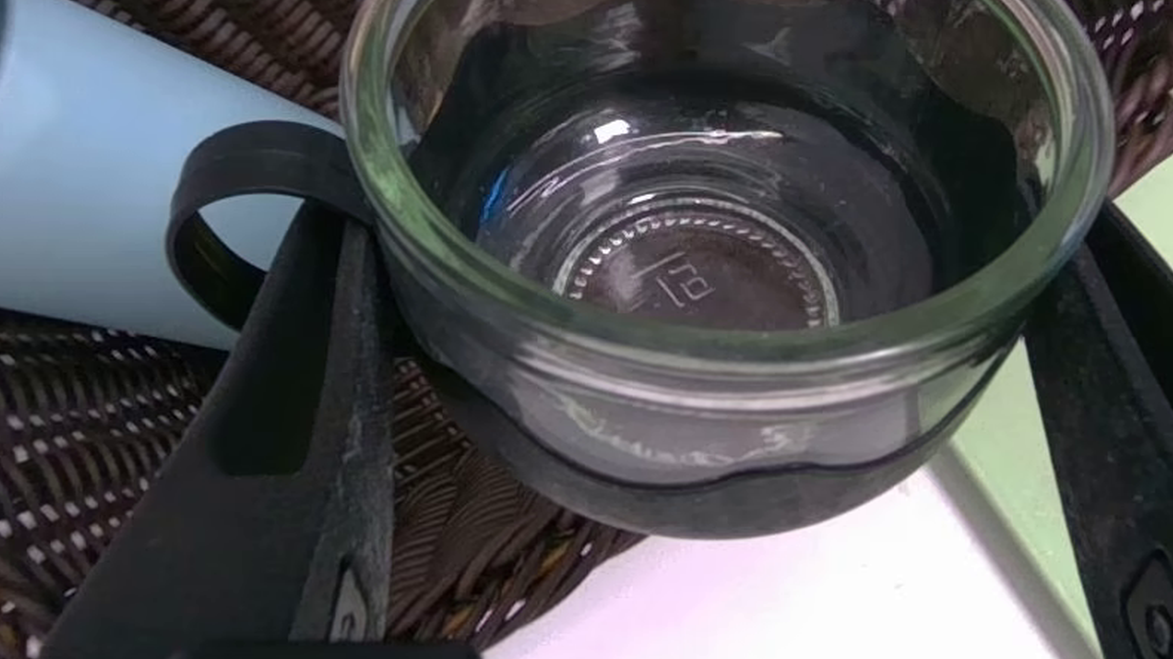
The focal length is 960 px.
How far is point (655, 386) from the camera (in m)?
0.090
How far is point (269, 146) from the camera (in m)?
0.111
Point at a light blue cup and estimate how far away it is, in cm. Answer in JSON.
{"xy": [55, 162], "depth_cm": 19.3}
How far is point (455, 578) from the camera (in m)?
0.188
